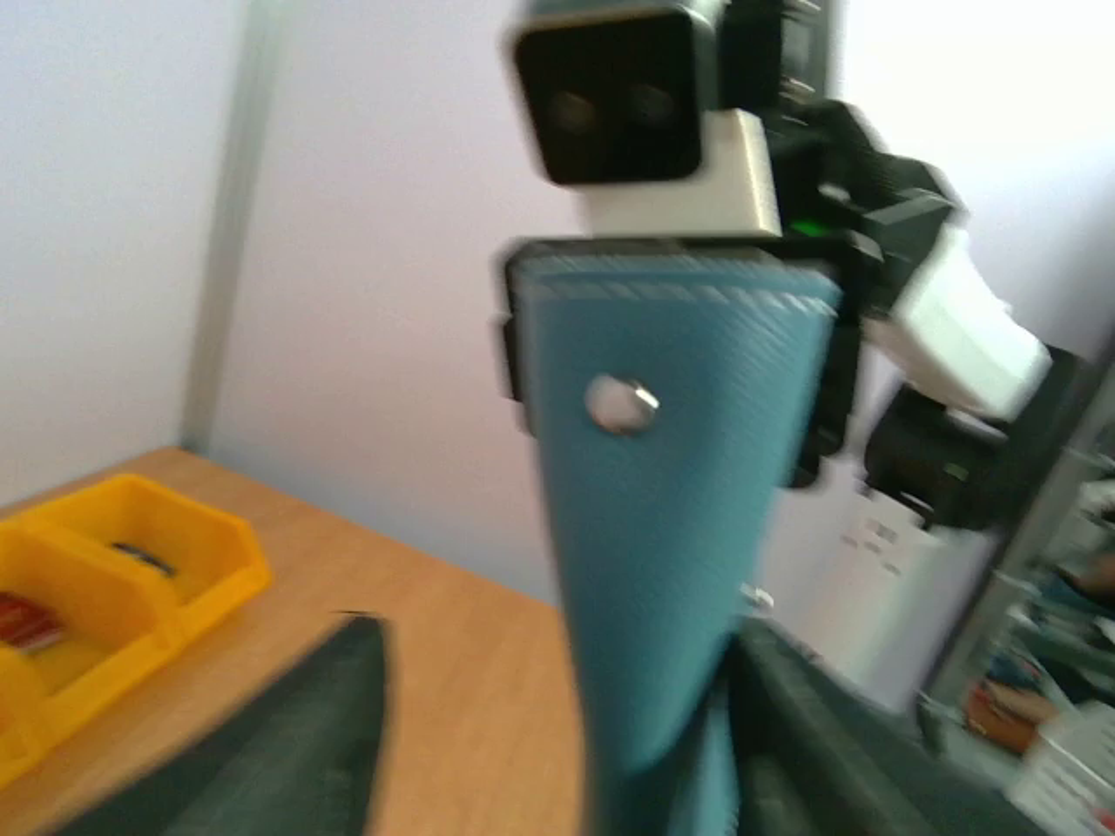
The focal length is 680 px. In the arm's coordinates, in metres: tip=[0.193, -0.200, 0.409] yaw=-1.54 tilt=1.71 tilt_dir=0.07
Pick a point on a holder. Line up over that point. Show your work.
Holder: pixel (671, 523)
Spot straight below the gripper: (556, 654)
Error right in the image ~ 0.007 m
Error up in the image ~ -0.004 m
Image right, in the arm's axes = (cos(yaw), sin(yaw)) = (cos(-1.54), sin(-1.54)) = (0.031, -1.000)
Image up, in the arm's axes = (-sin(yaw), cos(yaw)) = (1.000, 0.031)
Move = error right * image right + error up * image up = 0.007 * (0.031, -1.000) + (-0.004) * (1.000, 0.031) = (-0.004, -0.007) m
Goal = tip + move = (0.193, -0.200) + (-0.004, -0.007) = (0.189, -0.207) m
Length of the move = sqrt((-0.004)**2 + (-0.007)**2) = 0.008 m
Lined up before moving (within 0.02 m)? 0.008 < 0.02, so yes
